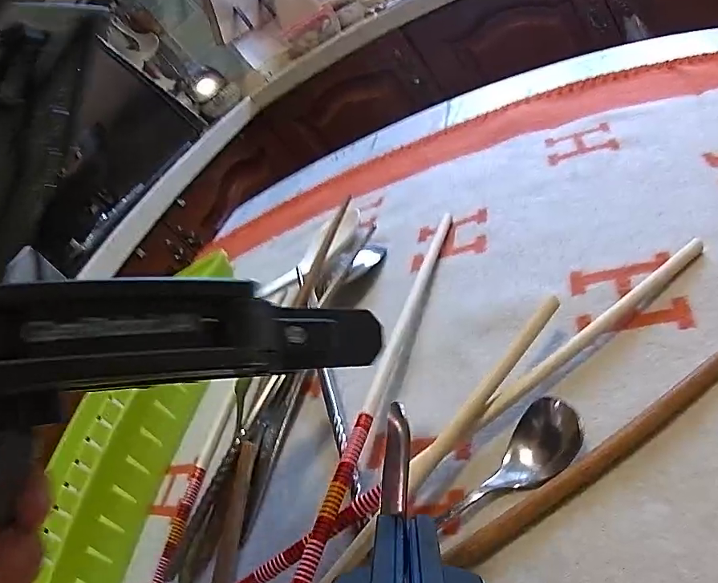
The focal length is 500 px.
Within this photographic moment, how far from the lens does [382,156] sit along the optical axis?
1.511ft

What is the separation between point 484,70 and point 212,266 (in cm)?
73.5

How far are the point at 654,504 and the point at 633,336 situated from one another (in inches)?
2.64

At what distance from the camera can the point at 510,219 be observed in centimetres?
26.1

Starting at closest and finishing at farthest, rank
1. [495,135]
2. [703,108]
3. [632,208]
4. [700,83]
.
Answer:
[632,208]
[703,108]
[700,83]
[495,135]

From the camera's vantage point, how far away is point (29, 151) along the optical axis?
0.311ft

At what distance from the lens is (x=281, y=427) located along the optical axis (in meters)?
0.23

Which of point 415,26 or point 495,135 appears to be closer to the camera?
point 495,135

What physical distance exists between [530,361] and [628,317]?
43mm

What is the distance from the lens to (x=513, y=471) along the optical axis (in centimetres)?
14.5

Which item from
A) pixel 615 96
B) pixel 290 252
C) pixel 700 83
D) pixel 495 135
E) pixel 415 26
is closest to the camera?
pixel 700 83

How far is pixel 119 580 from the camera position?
23.0 cm

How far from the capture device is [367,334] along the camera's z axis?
6.41 inches

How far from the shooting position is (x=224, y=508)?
0.21 meters

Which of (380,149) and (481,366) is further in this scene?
(380,149)

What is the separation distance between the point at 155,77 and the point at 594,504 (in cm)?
133.8

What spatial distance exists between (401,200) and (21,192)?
11.36 inches

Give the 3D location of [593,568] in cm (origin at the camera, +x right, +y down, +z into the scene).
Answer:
(6.5, 7.4, 10.8)

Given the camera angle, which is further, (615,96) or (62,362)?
(615,96)

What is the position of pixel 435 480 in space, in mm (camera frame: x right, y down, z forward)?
(27, 67, 164)

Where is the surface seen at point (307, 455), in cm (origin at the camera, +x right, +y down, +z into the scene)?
(-2.4, 7.4, 21.5)

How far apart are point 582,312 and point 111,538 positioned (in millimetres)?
277

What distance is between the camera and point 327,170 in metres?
0.55
